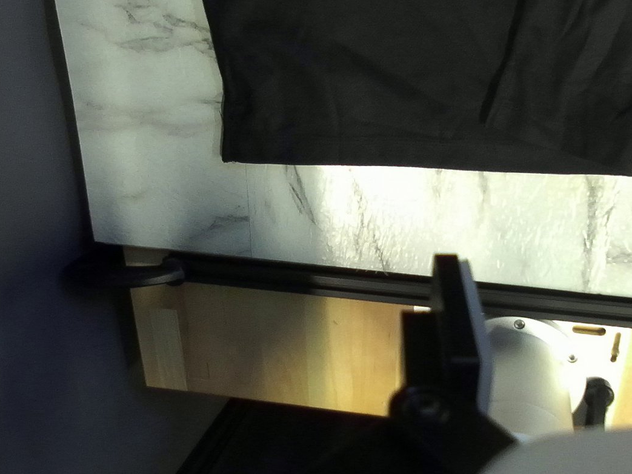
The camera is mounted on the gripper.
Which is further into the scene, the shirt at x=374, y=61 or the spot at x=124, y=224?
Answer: The spot at x=124, y=224.
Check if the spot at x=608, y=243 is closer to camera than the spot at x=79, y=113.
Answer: Yes.
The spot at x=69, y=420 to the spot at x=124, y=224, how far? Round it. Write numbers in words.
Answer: Eight inches.
